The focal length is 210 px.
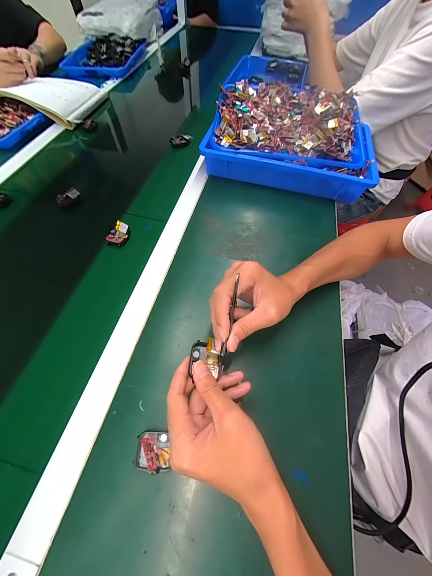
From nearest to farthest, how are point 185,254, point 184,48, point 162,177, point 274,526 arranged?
point 274,526
point 185,254
point 162,177
point 184,48

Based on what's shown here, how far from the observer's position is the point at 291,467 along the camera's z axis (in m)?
0.246

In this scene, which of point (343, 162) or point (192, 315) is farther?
point (343, 162)

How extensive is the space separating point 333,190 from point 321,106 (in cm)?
18.3

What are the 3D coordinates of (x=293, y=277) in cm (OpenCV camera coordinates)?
(10.5, -1.4, 28.5)

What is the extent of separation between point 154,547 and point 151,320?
241 mm

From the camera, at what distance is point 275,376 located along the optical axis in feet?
0.948

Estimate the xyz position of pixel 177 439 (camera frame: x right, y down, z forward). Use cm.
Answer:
(-3.3, 13.1, 18.1)

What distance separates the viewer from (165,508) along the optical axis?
225mm

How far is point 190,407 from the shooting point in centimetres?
22.6

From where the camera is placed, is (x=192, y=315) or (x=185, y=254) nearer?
(x=192, y=315)

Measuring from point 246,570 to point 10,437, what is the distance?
0.302m

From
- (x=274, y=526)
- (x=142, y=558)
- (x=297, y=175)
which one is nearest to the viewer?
(x=274, y=526)

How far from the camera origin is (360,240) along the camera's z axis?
34.3 centimetres

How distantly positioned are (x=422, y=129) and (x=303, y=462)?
35.11 inches

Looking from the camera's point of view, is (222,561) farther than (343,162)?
No

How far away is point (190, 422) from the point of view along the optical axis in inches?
7.63

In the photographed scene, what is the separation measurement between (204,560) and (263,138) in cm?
64.3

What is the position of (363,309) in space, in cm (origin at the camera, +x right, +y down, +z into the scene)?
(62.8, 9.2, 88.9)

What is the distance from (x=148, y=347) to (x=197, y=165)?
0.432 metres

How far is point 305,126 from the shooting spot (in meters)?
0.454

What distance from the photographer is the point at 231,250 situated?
395 mm

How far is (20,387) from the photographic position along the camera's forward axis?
28.6cm
